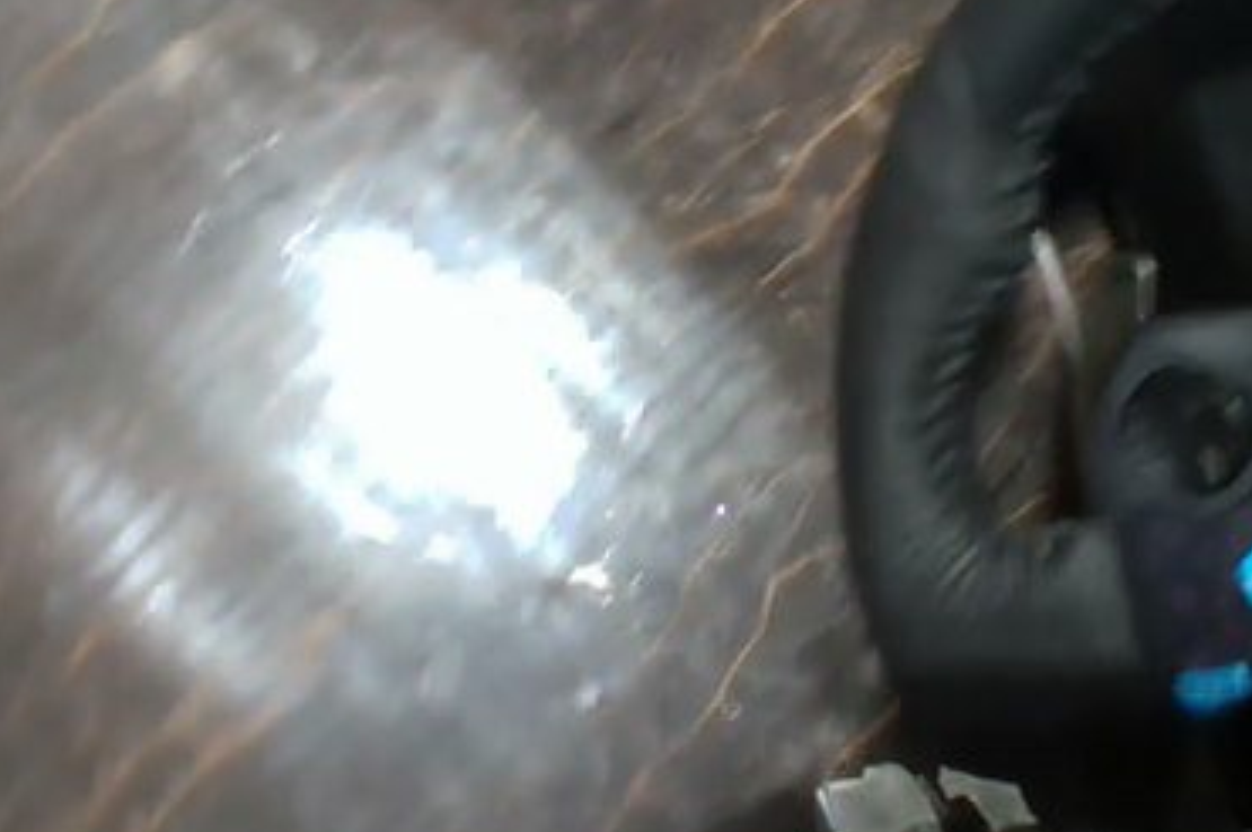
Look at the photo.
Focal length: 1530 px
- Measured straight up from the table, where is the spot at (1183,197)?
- approx. 6.2 centimetres
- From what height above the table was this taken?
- approx. 42.4 centimetres
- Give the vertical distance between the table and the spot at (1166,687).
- approx. 11.1 centimetres
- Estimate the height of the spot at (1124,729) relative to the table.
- approx. 9.6 centimetres
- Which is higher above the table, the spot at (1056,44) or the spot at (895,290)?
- the spot at (1056,44)
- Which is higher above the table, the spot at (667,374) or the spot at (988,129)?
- the spot at (988,129)
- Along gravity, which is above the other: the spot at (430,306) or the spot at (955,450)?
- the spot at (955,450)
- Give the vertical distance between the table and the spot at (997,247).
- approx. 10.8 centimetres
